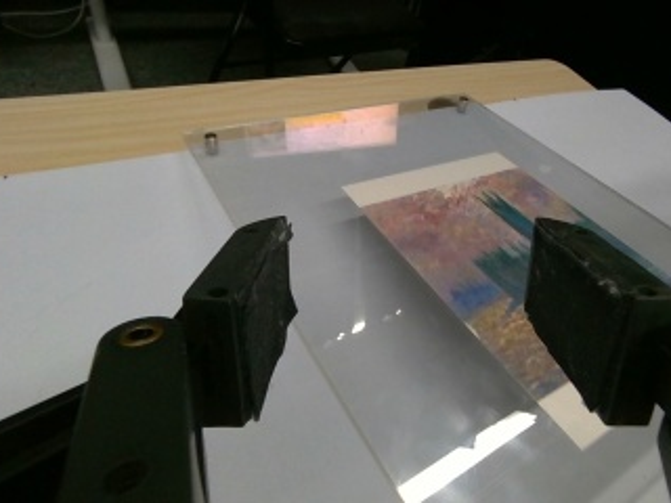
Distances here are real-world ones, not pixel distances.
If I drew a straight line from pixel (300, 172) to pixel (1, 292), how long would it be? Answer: ~17.2 cm.
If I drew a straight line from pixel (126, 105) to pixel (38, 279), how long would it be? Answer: ~17.3 cm.
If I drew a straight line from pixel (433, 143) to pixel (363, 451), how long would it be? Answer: ~23.4 cm.
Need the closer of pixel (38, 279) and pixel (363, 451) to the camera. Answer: Pixel (363, 451).
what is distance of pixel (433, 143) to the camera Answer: ~34.4 cm.
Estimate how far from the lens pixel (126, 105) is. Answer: ~35.0 cm.
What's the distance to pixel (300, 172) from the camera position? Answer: ~30.8 cm.
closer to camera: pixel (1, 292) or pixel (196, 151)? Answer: Pixel (1, 292).
